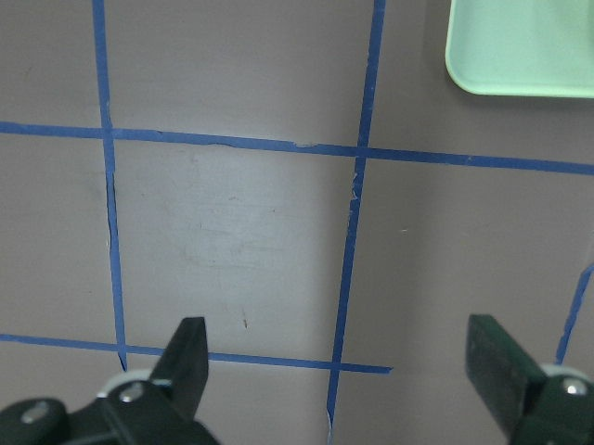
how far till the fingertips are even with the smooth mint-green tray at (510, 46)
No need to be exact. Something like 25 cm.
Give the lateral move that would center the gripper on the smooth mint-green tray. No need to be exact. Roughly 16 cm to the right.
